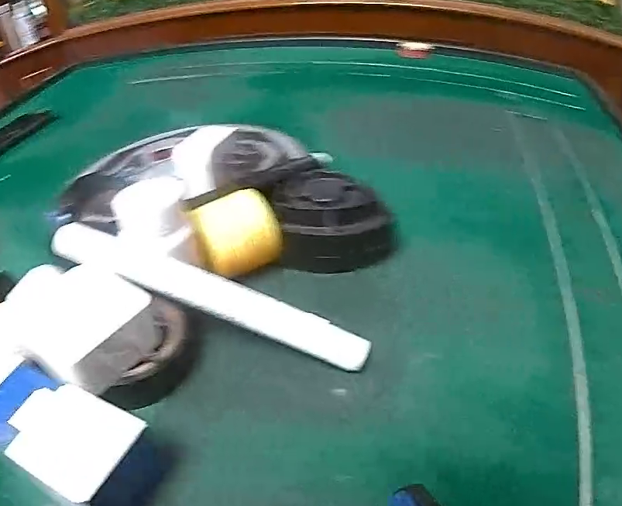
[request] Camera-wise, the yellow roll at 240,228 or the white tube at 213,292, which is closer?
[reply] the white tube
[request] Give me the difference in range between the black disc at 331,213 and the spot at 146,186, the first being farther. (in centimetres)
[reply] around 3.4 centimeters
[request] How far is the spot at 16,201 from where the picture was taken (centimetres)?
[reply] around 34.9 centimeters
